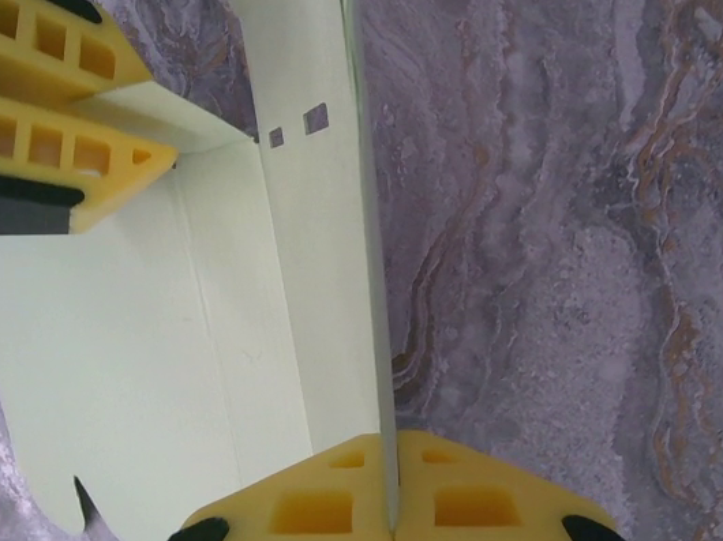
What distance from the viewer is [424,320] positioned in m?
0.250

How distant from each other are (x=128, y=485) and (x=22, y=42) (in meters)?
0.211

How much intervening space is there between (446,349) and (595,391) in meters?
0.069

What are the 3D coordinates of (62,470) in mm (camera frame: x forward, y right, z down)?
(282, -154, 103)

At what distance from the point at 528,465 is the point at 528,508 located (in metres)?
0.196

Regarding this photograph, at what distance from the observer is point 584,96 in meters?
0.234

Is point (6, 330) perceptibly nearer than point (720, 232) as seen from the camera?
No

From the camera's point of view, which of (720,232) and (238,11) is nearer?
(720,232)

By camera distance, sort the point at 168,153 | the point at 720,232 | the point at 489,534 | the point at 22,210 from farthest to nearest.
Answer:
the point at 720,232
the point at 168,153
the point at 22,210
the point at 489,534

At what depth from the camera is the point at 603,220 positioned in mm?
234

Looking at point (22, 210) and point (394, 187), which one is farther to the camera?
point (394, 187)

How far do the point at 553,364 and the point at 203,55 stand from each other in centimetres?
22.6

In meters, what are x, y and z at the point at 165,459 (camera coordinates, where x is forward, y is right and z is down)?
(0.255, -0.091, 0.089)

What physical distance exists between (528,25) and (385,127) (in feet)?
0.265

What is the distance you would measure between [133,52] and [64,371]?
0.175 meters

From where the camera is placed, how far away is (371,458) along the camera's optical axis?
82mm

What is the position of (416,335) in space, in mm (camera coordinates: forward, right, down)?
(250, 26, 31)

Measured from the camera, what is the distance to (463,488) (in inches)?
2.81

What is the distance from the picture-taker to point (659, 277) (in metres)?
0.230

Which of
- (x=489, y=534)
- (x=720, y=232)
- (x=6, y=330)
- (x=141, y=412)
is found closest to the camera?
(x=489, y=534)

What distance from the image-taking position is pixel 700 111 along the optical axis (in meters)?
0.225

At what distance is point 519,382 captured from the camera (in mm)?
242

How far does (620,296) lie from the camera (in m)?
0.233
